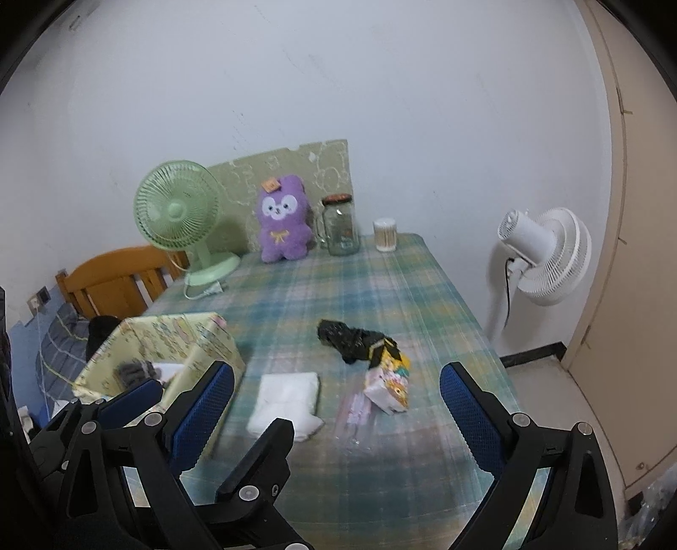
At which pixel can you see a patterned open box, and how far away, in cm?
[178, 334], 31.3 cm

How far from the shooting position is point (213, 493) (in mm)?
185

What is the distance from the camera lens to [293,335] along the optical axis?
400 millimetres

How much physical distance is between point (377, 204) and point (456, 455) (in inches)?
24.66

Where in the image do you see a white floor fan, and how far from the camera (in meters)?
(546, 254), 0.511 meters

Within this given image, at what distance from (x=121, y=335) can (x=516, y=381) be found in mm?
1428

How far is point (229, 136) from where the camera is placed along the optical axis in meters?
0.58

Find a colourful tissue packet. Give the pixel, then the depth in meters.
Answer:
(392, 381), 0.255 meters

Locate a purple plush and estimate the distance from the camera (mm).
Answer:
(284, 224), 613 mm

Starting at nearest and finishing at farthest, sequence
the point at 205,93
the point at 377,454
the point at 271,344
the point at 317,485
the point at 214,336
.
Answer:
the point at 317,485
the point at 377,454
the point at 214,336
the point at 271,344
the point at 205,93

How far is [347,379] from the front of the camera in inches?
12.22

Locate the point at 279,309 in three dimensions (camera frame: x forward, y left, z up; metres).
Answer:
(0.466, 0.103, -0.033)

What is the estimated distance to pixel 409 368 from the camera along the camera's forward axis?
31.0 cm

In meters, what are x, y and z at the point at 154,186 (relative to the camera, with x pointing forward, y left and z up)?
(0.438, 0.402, 0.232)

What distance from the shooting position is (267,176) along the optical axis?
2.114 ft

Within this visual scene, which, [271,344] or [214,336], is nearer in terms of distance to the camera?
[214,336]

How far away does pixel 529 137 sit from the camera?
0.53 m

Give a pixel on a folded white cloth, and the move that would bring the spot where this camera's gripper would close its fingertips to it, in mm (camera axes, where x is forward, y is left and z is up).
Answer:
(288, 400), offset (132, 53, -81)

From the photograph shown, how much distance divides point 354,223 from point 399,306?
10.63 inches

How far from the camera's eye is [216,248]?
0.75m

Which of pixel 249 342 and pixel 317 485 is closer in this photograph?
pixel 317 485

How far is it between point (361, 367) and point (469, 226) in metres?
0.60
